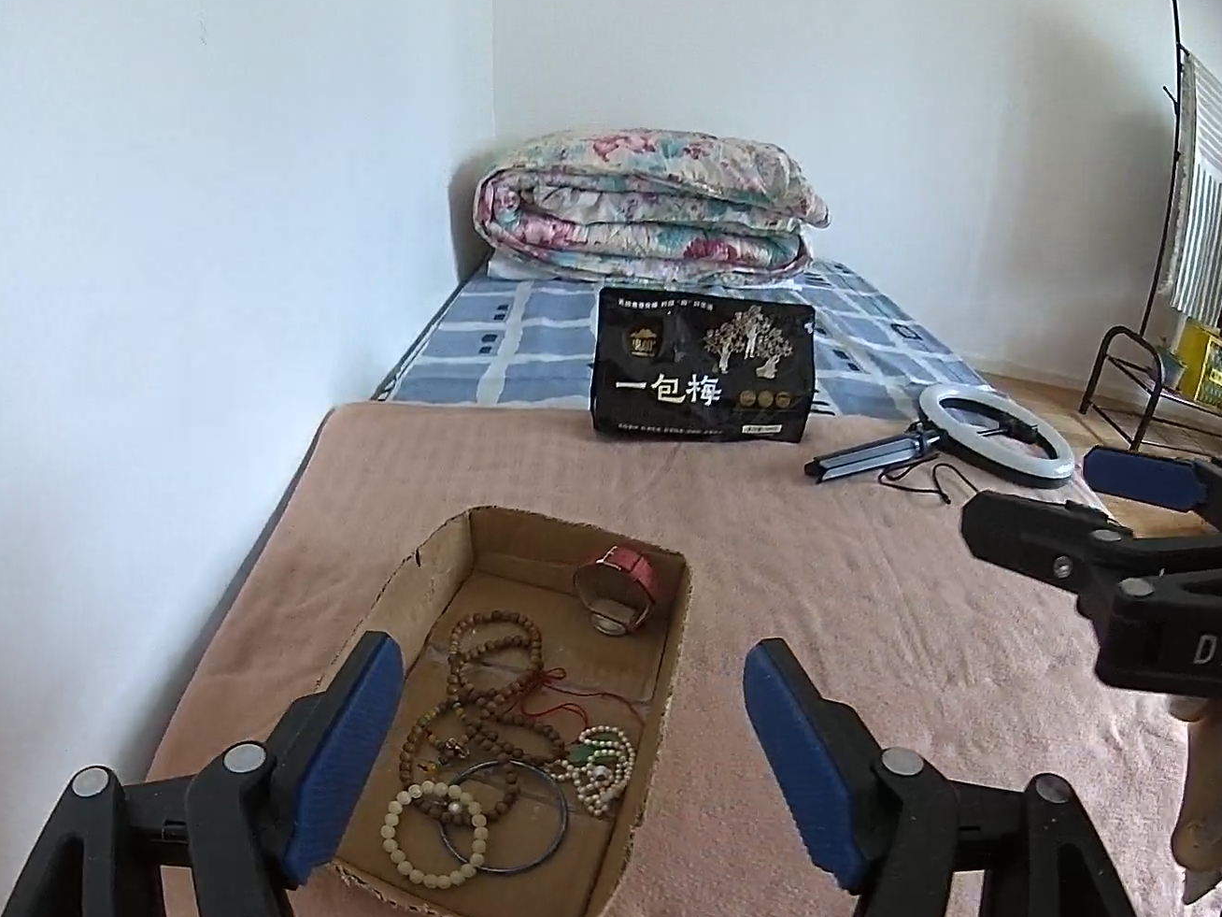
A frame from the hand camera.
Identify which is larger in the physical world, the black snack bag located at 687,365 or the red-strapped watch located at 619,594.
The black snack bag.

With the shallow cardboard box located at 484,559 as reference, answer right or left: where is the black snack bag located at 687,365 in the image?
Right.

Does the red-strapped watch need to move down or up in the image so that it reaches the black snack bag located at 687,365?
Up.

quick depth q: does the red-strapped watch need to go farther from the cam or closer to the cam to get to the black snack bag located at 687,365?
Farther.

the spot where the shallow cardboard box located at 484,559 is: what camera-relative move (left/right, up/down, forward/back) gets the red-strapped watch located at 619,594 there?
Left: 0.098 m / up: 0.018 m / forward: 0.043 m.

